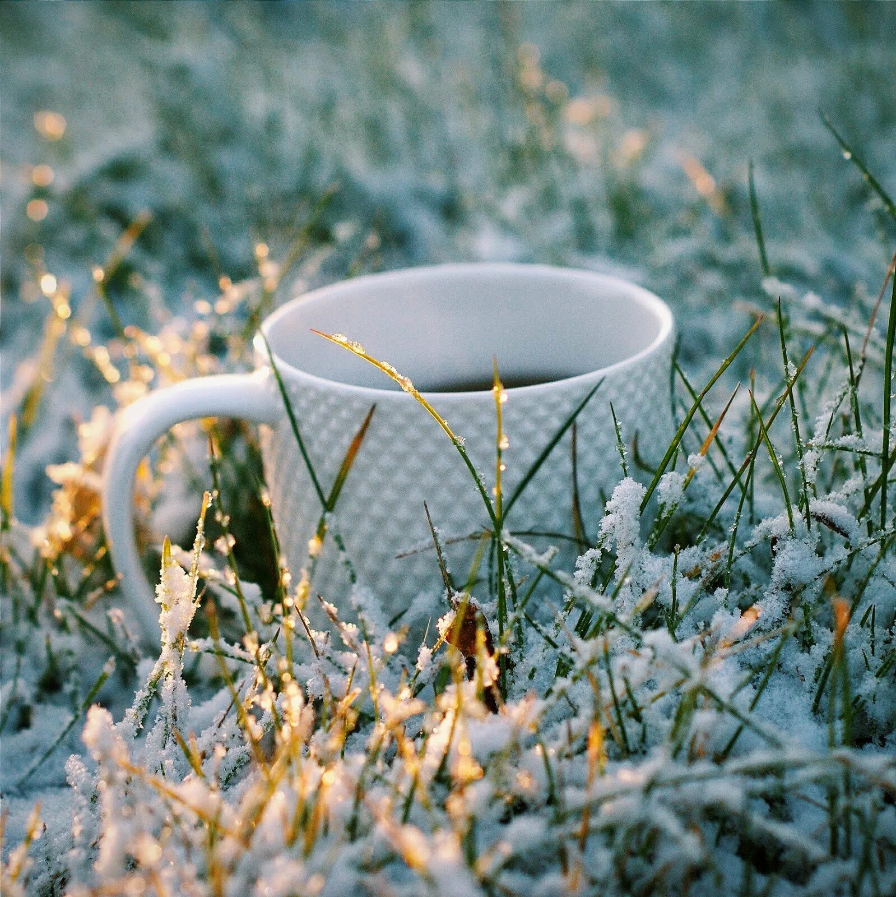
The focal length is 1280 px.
**Question:** How much does the white ceramic cup measure along its longest side (centimeters)?
**Answer:** Approximately 12.4cm.

**Question:** I'd like to know the width of the mug handle at (140,445). In centimeters, please.
**Answer:** Approximately 3.3cm.

**Question:** How far off is the blade of grass at (794,420) from whoever took this picture (centimeters)?
**Answer:** Approximately 24.5cm.

**Question:** Where along the depth axis is the mug handle at (140,445), counting from the camera (centimeters)?
**Answer:** Approximately 26.5cm.

**Question:** Depth of the white ceramic cup from the viewer (centimeters)?
**Answer:** Approximately 25.0cm.

